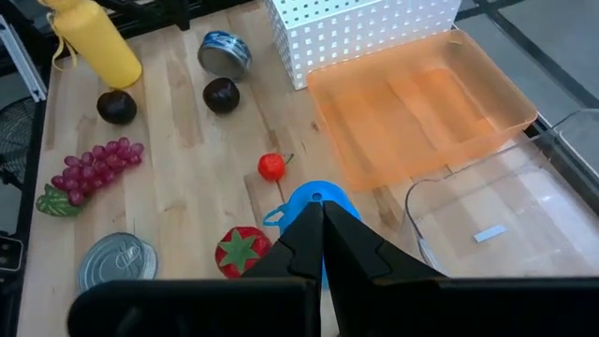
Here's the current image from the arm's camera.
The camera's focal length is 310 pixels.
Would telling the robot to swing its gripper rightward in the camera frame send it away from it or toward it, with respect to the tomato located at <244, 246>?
Away from it.
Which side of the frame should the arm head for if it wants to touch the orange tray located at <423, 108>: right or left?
Right.
